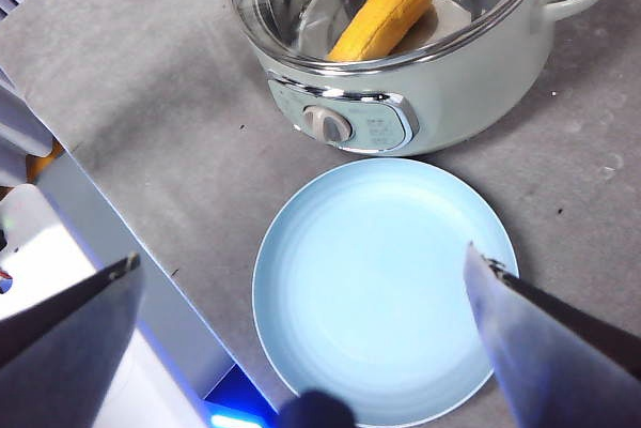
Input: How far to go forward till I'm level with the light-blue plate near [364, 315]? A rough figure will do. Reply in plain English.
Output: The axial distance from the jaws to the light-blue plate near [364, 315] is 19 centimetres.
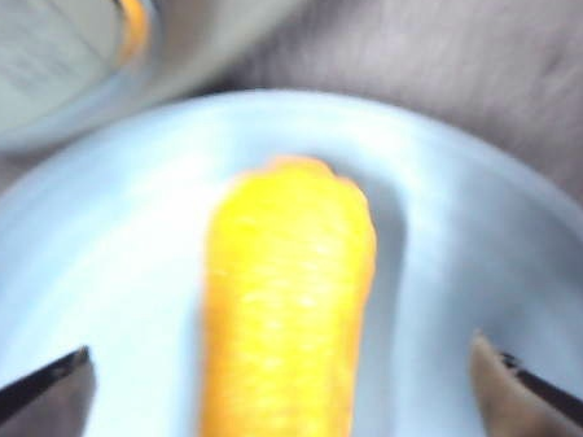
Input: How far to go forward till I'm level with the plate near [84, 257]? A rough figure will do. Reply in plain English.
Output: The axial distance from the jaws to the plate near [84, 257] is 4 centimetres.
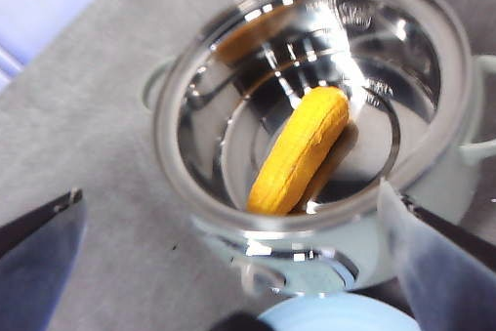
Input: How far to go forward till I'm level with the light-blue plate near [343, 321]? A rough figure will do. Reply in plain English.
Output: The axial distance from the jaws to the light-blue plate near [343, 321] is 14 centimetres.
